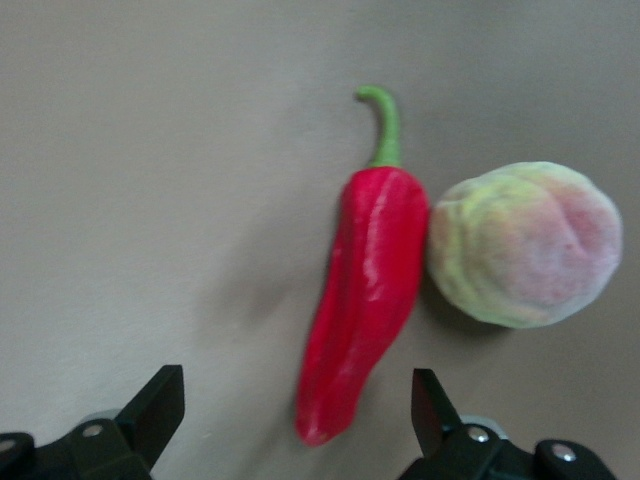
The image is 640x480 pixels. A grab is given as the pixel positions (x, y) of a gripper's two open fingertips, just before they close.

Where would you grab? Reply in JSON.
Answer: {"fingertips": [[322, 171], [425, 323]]}

